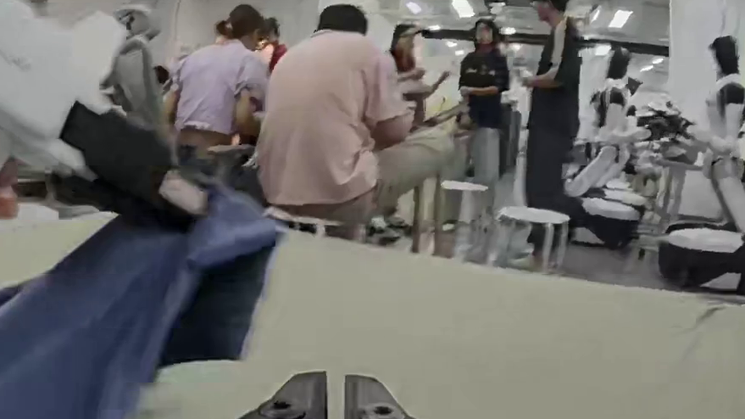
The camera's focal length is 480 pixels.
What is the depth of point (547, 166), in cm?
248.0
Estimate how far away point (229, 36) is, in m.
1.998
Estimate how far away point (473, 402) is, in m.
0.460
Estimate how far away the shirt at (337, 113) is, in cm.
156.7
